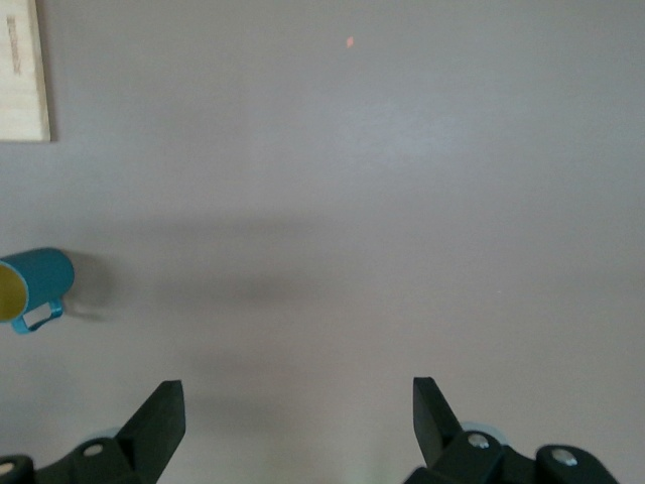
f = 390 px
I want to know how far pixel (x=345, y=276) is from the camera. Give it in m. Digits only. 0.573
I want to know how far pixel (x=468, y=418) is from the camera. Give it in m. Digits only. 0.613
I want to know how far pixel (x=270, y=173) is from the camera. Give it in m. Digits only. 0.545
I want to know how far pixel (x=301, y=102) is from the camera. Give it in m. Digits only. 0.526
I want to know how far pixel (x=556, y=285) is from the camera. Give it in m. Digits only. 0.571
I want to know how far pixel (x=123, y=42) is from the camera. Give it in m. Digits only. 0.514
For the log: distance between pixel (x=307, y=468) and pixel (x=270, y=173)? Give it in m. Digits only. 0.477
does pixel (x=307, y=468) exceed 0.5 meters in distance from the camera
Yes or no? yes
